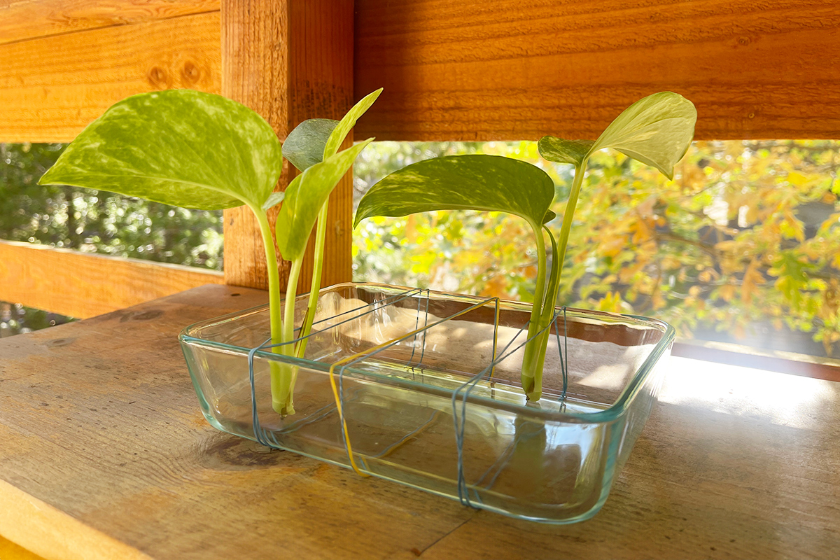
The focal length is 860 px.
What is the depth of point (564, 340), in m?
0.460
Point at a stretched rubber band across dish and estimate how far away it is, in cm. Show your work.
Location: (381, 348)
Opposite edges: (337, 409), (495, 297)
Apparent size = √((495 − 337)² + (409 − 297)²) = 194 px
Actual size ≈ 8.0 cm
Depth = focal length × actual size / apparent size = 860 × 8.0 / 194 = 35.5 cm
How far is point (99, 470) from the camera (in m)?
0.372
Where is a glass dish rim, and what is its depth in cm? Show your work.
Location: (480, 400)
Opposite edges: (181, 332), (652, 373)
Apparent size = √((652 − 181)² + (373 − 332)²) = 473 px
Actual size ≈ 18.1 cm
Depth = focal length × actual size / apparent size = 860 × 18.1 / 473 = 32.9 cm
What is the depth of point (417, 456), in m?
0.348
